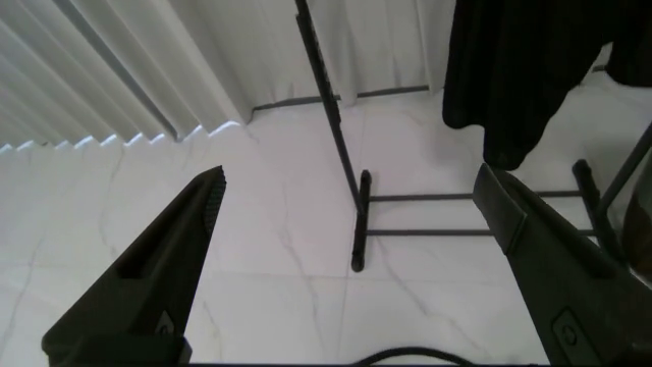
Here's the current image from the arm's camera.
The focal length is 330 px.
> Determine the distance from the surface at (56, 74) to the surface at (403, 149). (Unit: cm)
The distance is about 167.3 cm.
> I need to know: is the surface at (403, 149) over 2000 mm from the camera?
Nope.
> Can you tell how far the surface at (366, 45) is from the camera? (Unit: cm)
Estimated at 144.7 cm.
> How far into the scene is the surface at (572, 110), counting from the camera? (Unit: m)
It's about 1.268 m away.
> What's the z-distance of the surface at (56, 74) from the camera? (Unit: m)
Somewhere near 1.577 m.
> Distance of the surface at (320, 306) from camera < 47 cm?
Nope.
